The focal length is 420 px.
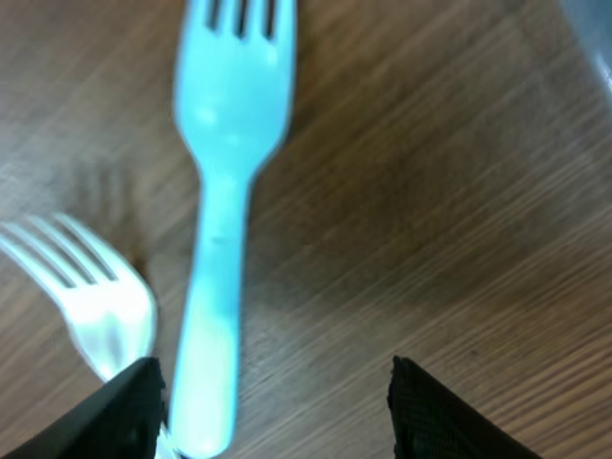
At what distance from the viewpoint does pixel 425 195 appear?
118 millimetres

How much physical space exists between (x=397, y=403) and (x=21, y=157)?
0.360ft

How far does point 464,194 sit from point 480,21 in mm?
44

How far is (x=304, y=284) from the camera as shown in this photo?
126mm

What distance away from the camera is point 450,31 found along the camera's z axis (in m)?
0.10

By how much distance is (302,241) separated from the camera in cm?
12.0

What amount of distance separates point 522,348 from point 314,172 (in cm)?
9.7

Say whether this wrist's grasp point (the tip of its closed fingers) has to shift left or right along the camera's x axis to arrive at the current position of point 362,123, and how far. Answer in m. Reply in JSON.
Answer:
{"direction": "right", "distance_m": 0.022}

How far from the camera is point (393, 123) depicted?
109 mm

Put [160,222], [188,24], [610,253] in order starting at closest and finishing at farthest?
1. [188,24]
2. [160,222]
3. [610,253]

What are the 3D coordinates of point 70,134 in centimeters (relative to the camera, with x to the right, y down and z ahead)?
(-6.0, -2.4, 10.1)

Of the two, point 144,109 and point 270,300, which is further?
point 270,300

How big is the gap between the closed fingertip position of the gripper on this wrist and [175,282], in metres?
0.04

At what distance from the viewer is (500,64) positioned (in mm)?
106

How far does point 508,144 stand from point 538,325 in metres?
0.07

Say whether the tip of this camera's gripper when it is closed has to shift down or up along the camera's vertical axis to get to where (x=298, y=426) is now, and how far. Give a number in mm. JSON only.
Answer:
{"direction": "down", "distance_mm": 38}

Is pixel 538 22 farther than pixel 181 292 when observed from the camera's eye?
No

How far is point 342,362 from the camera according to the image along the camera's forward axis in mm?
141

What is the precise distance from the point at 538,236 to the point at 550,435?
9.1cm

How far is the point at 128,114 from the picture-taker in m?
0.10

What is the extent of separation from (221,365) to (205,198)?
55 millimetres

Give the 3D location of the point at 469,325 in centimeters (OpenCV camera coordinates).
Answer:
(5.4, 3.2, 13.9)

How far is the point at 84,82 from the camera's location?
96 millimetres

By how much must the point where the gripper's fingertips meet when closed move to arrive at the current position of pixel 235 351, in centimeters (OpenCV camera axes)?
(-1.5, 0.5, 3.6)

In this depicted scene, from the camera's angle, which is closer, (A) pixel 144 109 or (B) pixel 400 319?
(A) pixel 144 109

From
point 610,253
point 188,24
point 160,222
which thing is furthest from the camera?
point 610,253

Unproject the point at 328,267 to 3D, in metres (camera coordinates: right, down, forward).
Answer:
(0.006, 0.011, 0.125)
